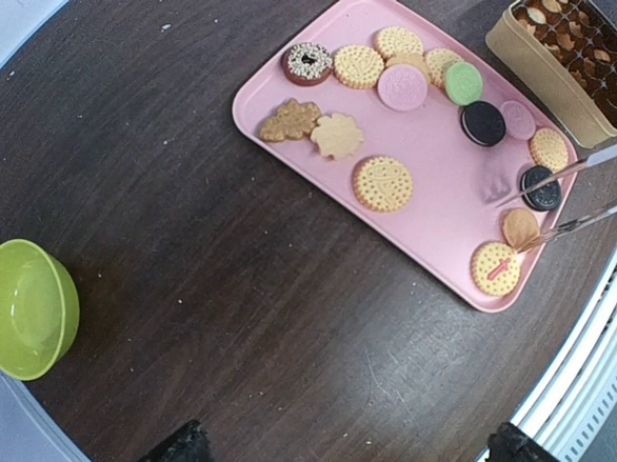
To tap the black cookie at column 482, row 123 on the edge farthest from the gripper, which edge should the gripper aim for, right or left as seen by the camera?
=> Right
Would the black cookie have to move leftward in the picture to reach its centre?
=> Yes
